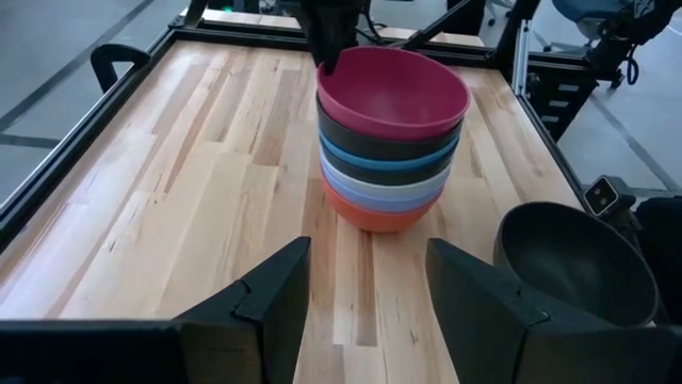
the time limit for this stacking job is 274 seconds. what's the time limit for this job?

the time limit is 274 seconds.

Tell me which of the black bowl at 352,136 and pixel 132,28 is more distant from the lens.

pixel 132,28

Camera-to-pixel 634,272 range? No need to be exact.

14 in

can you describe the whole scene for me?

several bowls in different colors are nested in a stack on a light wooden table, and a black bowl sits on its own at the right. dark gripper fingers reach in from the bottom, and another dark arm or gripper touches the top of the stack. behind the table there's a grey floor with some chairs and equipment.

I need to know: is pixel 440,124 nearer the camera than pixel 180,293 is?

yep

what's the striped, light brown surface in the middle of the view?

a wooden tabletop

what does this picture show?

a stack of colorful bowls on a wooden table with a separate black bowl off to the right, seen from between a gripper's dark fingers.

